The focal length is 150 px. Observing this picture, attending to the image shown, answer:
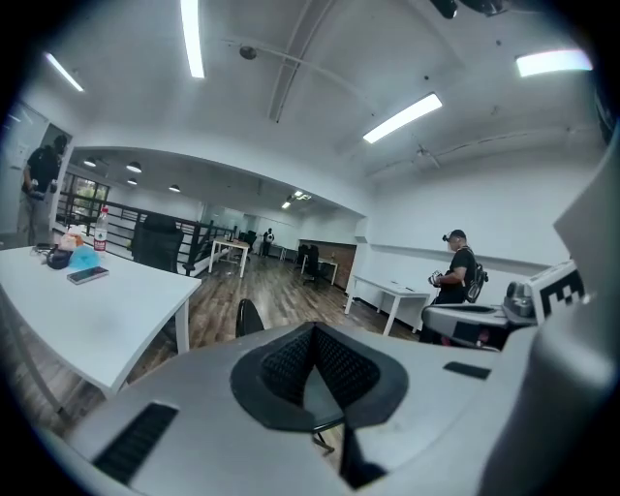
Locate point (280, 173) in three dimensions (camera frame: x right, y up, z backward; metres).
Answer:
(-0.667, 1.528, -2.688)

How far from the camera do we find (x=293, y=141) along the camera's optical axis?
270.2 cm

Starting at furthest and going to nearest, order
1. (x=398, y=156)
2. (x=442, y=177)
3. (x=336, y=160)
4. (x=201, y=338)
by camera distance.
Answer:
(x=336, y=160) > (x=398, y=156) > (x=442, y=177) > (x=201, y=338)

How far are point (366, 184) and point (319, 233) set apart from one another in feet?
9.70

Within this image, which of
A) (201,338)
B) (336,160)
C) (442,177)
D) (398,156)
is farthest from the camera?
(336,160)

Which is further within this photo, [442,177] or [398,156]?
[398,156]

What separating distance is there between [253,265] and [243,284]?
2.05 metres

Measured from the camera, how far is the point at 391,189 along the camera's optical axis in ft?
10.29

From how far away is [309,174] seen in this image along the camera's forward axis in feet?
9.57

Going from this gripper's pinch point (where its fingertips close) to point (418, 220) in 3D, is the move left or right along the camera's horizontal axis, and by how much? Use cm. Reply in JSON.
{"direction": "right", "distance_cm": 202.1}

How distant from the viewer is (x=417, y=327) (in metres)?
2.10

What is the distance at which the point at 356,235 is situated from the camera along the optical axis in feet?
12.18

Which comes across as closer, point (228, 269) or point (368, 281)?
point (368, 281)

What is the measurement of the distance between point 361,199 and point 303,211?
3.06 metres

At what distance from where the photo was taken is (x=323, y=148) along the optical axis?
296.5 cm

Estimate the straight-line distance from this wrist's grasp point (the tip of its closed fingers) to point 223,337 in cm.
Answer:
162.1

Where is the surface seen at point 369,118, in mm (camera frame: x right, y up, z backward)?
(985, 2336, -1976)

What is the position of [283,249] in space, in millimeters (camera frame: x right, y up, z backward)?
(-1264, 31, -5972)

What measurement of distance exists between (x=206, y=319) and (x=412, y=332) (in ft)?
10.24

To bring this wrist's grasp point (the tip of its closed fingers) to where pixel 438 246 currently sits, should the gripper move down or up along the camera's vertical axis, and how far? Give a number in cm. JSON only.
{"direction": "up", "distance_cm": 11.7}

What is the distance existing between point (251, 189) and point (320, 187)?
3602 mm

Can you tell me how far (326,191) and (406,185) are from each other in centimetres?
179.3

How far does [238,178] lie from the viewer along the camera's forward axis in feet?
16.20

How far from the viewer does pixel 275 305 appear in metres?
2.27

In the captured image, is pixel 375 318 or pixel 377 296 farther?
pixel 377 296

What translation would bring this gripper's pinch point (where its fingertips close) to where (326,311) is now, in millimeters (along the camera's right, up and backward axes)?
(228, -1057, -2415)

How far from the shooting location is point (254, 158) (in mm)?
2465
